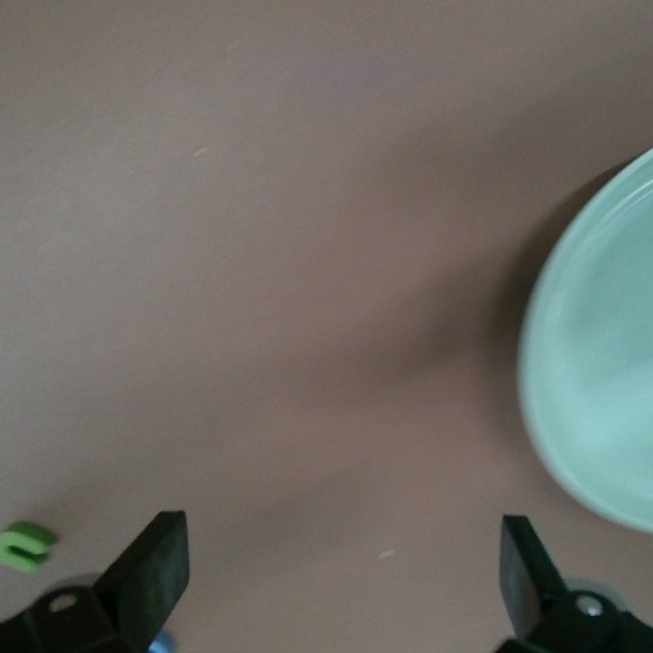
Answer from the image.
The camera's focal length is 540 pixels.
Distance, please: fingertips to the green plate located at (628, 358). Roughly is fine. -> 16 centimeters in a straight line.
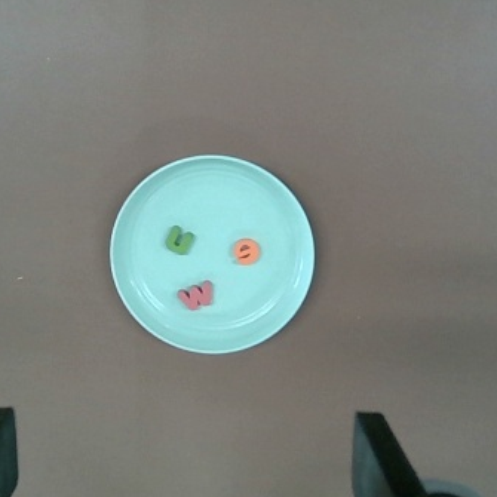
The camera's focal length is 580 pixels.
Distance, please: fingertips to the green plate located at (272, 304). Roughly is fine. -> 42 centimeters in a straight line.
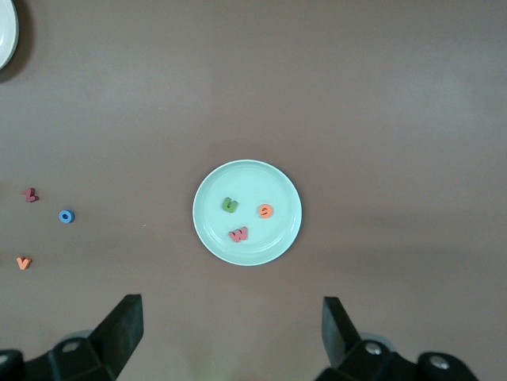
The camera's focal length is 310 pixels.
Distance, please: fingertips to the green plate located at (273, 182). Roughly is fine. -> 41 centimeters in a straight line.
